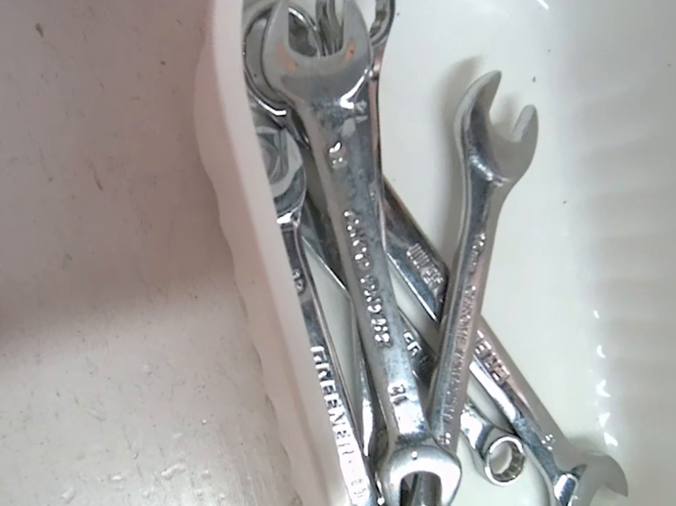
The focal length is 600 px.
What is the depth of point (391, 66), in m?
0.195
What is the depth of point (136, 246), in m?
0.170
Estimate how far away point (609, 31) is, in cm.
20.3
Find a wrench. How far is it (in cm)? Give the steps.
Position in the image: (321, 83)
Edges: (316, 56), (405, 483)
Apparent size = √((405 − 316)² + (483 − 56)²) = 436 px
Actual size ≈ 12.8 cm
Distance from the camera = focal length × actual size / apparent size = 600 × 12.8 / 436 = 17.6 cm
